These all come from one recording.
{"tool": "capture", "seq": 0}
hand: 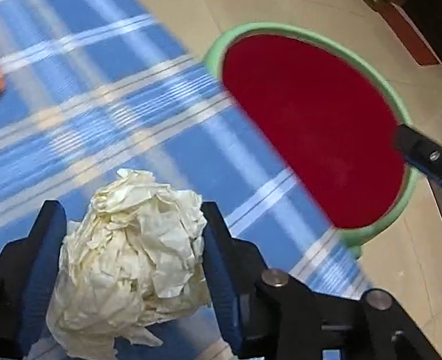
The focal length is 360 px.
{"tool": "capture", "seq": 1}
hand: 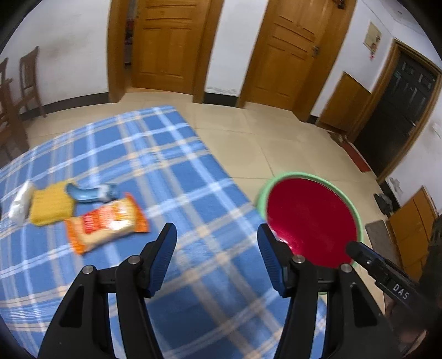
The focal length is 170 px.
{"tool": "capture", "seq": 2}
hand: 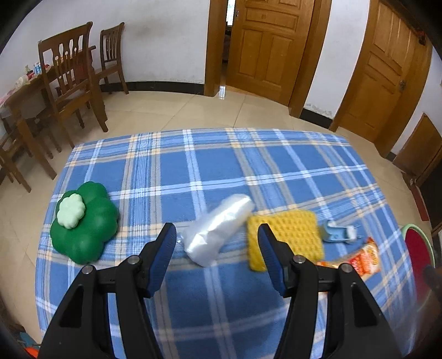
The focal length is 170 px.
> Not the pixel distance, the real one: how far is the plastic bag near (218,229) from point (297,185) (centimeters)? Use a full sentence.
From the plastic bag near (218,229) to point (297,185) it is 12.9 centimeters.
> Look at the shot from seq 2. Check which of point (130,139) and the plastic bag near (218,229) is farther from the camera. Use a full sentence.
Measured from the camera, the farther of point (130,139) and the plastic bag near (218,229) is point (130,139).
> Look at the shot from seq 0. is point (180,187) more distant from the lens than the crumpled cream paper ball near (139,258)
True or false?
True
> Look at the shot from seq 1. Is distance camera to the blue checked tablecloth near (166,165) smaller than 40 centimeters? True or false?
True
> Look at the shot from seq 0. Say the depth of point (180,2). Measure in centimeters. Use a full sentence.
As far as I can tell, point (180,2) is 117.2 centimeters from the camera.
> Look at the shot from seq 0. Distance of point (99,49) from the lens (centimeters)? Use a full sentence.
Measured from the camera, point (99,49) is 21.2 centimeters away.
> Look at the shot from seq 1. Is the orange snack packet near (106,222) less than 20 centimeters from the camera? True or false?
True
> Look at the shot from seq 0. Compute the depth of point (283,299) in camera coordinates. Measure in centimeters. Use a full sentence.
The range from the camera to point (283,299) is 8.0 centimeters.
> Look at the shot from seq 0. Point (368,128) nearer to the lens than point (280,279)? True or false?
False
